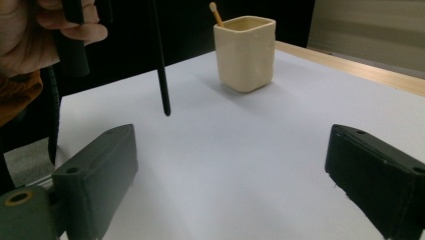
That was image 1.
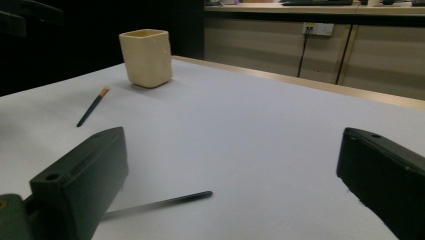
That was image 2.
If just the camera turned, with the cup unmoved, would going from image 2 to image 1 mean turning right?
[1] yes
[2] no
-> [2] no
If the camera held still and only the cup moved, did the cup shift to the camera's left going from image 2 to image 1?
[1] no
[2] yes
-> [1] no
